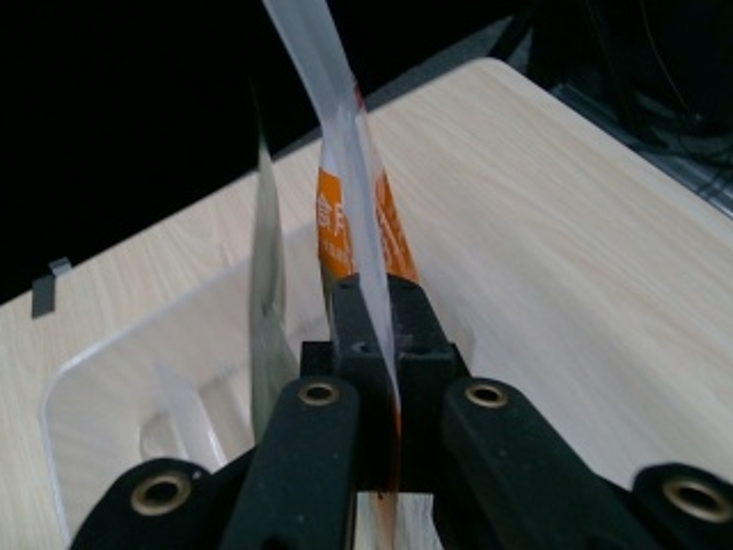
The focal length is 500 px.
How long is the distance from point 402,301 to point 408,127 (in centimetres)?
43.2

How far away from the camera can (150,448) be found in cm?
34.8

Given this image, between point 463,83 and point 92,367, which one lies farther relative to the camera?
point 463,83

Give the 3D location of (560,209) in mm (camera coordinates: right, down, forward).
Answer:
(158, -54, 423)

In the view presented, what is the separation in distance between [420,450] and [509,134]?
1.468 feet

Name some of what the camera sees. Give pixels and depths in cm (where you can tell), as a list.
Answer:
- packet [353,216]
- tray [99,379]: 30.6 cm

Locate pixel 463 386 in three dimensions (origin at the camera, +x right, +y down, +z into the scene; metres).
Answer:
(0.014, 0.016, 0.074)

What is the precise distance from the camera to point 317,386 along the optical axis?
0.07 m

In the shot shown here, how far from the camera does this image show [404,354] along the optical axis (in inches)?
3.07

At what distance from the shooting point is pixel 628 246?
1.301ft

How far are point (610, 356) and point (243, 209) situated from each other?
0.33 metres

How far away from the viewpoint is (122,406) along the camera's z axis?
336 millimetres

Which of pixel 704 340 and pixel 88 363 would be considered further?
pixel 704 340

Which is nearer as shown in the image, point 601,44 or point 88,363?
point 88,363

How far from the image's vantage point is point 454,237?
16.59 inches

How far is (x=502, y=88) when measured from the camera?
1.683 ft

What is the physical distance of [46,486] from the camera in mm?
343

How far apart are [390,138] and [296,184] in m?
0.10
